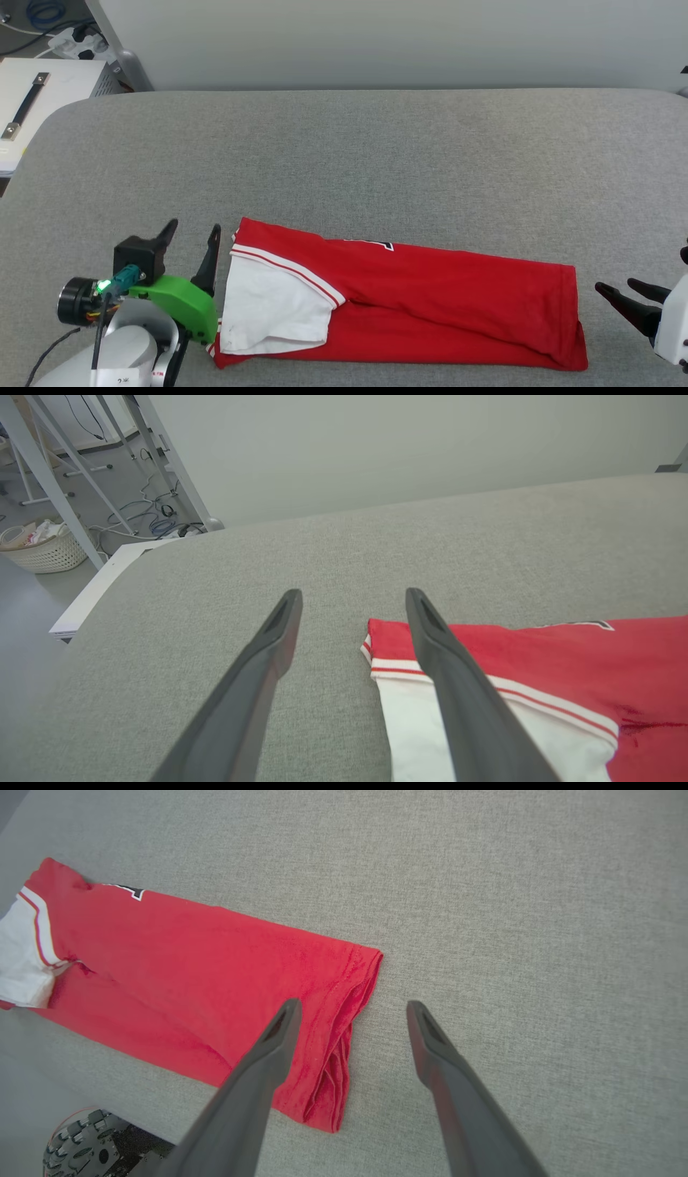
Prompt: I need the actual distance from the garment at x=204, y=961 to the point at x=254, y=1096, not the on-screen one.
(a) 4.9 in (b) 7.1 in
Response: b

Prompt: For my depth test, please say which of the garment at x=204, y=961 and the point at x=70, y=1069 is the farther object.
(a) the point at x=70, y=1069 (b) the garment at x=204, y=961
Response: a

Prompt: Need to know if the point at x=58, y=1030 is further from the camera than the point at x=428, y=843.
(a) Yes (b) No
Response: a

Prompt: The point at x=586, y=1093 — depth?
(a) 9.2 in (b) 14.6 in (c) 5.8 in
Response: c

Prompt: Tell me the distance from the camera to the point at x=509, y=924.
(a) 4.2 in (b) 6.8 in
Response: b

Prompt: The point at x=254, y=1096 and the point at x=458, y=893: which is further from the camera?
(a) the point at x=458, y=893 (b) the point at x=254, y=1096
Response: a

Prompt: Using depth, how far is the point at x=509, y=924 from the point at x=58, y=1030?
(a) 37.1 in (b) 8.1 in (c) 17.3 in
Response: c

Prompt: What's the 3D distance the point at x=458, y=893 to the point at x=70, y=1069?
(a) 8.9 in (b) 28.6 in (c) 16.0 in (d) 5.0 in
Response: c

